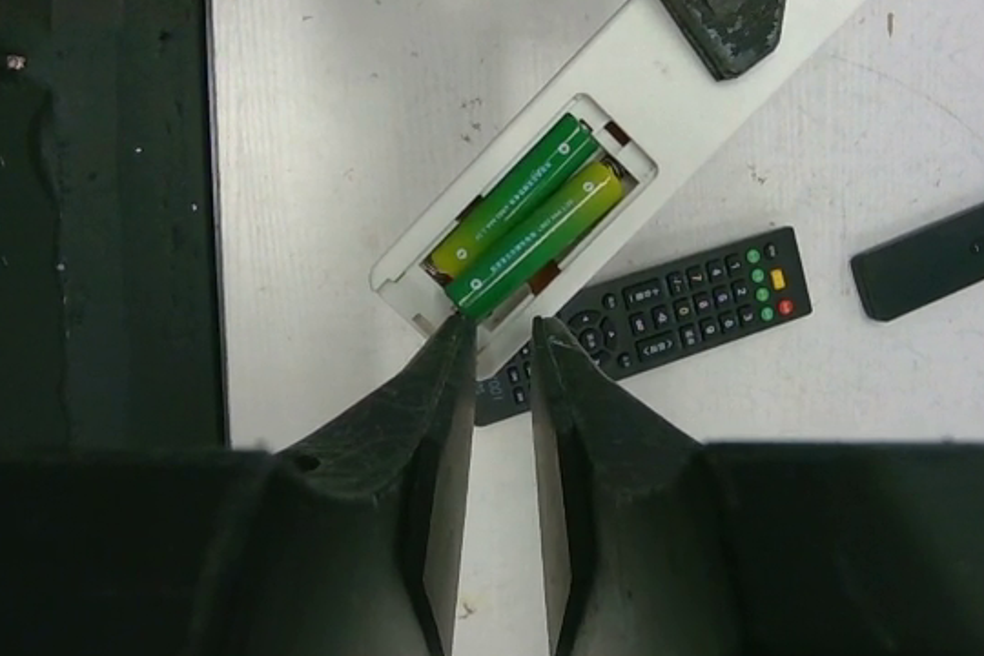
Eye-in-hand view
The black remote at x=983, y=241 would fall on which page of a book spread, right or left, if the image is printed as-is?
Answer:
right
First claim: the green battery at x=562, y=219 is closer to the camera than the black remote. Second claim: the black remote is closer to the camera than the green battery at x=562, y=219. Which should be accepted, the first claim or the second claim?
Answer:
the first claim
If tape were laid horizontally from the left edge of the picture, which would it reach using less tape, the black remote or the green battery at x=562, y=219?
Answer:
the green battery
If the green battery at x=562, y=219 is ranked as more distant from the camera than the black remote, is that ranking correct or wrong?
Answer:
wrong
